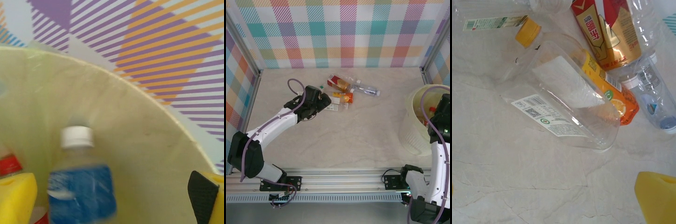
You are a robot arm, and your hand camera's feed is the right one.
- Please estimate the fingertips' distance from the green-and-white label at (493,21). I need it in m. Return JSON.
- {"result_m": 0.175}
- Where is the red-and-gold bottle at (607,30) relative to my fingertips, in my own frame (m)? Return JSON. Positive means right and down and forward.
- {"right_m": 0.095, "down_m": -0.064, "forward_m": 0.221}
